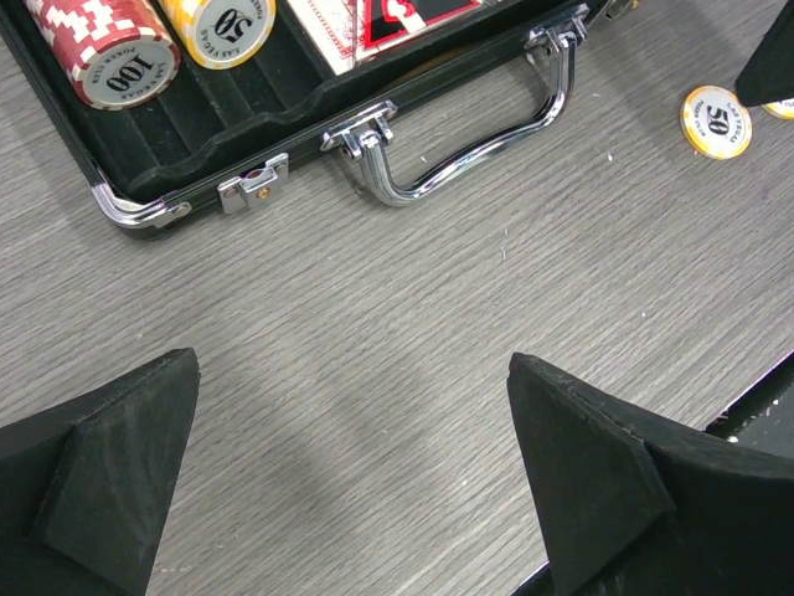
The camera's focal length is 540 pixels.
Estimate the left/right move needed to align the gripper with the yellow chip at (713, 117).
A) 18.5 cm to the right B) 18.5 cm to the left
A
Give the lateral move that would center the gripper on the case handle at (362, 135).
0.4 cm to the right
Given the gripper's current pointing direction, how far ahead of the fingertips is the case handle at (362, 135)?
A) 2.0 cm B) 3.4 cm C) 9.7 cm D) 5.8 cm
C
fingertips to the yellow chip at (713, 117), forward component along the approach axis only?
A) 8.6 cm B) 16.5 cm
B
